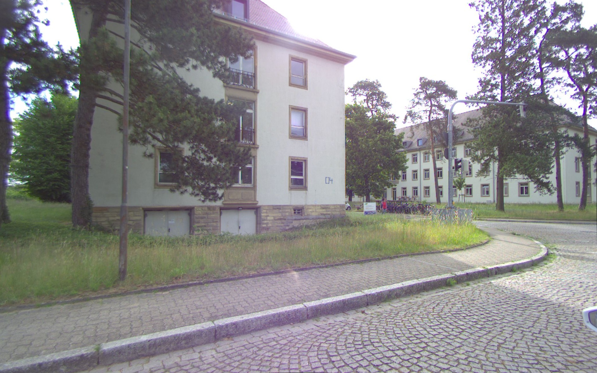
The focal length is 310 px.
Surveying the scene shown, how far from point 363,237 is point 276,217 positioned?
12.4 meters

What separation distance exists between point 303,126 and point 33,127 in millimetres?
39797

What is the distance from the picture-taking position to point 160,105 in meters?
8.22

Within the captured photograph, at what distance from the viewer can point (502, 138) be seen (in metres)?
25.2

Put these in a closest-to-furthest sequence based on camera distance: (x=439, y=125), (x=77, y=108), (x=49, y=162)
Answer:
(x=77, y=108)
(x=49, y=162)
(x=439, y=125)

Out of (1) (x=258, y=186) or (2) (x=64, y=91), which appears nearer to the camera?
(2) (x=64, y=91)

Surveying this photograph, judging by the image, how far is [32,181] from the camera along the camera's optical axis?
4000cm

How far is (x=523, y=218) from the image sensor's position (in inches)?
875

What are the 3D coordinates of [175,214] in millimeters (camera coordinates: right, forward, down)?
(-7237, 17742, 1444)

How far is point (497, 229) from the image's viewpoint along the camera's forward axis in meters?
14.7

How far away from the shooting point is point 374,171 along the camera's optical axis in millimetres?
39730

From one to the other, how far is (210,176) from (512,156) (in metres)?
24.7

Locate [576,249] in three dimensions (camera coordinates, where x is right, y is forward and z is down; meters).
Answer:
(8.77, 9.73, 1.85)

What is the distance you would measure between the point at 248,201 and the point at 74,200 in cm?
941

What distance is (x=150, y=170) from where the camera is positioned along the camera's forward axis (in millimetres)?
16769

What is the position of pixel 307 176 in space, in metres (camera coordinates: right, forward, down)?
(0.48, 21.94, -0.83)

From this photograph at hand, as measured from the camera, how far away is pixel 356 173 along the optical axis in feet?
114

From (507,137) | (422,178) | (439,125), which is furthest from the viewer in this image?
(422,178)

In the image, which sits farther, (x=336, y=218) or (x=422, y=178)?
(x=422, y=178)

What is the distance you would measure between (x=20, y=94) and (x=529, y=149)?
31.2 m

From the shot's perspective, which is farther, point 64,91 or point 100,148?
point 100,148

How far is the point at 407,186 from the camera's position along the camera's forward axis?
67.7 metres

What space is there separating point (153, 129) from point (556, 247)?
13.2m
